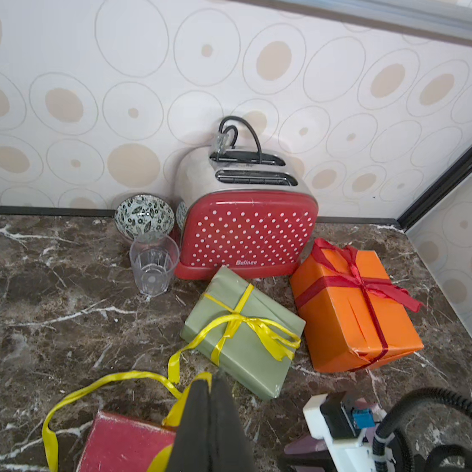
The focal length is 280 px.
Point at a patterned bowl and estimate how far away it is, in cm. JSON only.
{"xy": [145, 213], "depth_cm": 61.2}
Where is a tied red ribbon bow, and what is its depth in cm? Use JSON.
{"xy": [378, 287], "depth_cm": 48.5}
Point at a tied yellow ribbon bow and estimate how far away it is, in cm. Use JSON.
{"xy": [280, 347], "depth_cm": 44.6}
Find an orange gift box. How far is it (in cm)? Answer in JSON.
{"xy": [351, 305], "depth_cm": 47.0}
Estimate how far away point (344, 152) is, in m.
0.631
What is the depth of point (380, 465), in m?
0.263
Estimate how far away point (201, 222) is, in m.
0.467
